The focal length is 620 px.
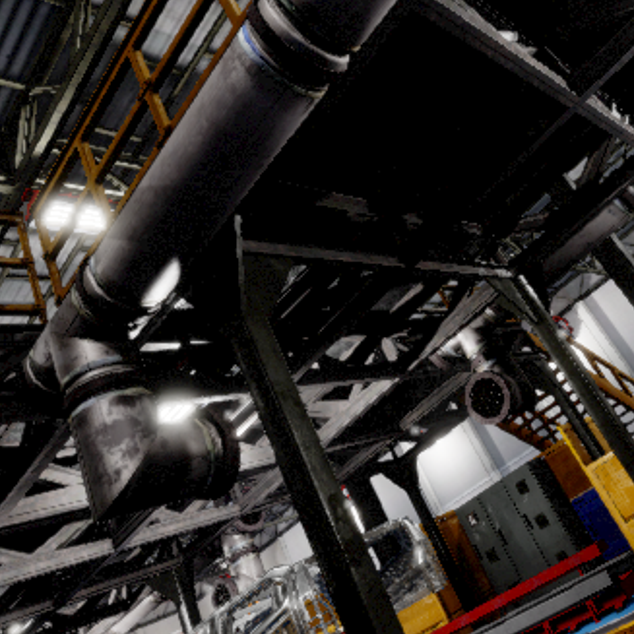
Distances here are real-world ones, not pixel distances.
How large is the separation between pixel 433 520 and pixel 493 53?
10.7 metres

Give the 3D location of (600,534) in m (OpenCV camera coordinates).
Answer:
(4.78, 3.61, 10.15)

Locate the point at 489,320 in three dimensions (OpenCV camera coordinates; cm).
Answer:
(210, 3, 725)

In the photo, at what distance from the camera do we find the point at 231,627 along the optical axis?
19.4ft

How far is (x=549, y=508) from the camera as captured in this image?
11.5 meters

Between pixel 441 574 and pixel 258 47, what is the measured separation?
17.1 ft

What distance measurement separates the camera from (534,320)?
21.0ft

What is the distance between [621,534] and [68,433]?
28.4ft

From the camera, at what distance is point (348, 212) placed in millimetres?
5385

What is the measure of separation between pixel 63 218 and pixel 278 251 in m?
6.15

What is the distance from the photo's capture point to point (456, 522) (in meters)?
13.5

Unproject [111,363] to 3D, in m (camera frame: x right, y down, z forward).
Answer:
(-1.22, 0.26, 4.10)

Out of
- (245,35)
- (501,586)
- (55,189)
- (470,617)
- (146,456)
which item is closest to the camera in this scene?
(245,35)

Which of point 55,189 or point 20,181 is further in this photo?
point 20,181

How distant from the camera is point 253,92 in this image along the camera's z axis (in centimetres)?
293

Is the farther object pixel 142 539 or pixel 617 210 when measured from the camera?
pixel 142 539

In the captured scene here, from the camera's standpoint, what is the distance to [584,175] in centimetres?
614

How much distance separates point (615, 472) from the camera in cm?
934

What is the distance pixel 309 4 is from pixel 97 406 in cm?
260

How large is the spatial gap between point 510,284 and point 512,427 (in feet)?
24.6

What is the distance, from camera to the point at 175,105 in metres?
10.3

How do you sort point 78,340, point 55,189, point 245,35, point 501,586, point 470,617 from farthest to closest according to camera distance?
point 501,586 → point 470,617 → point 55,189 → point 78,340 → point 245,35

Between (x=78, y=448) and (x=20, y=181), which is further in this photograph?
(x=20, y=181)
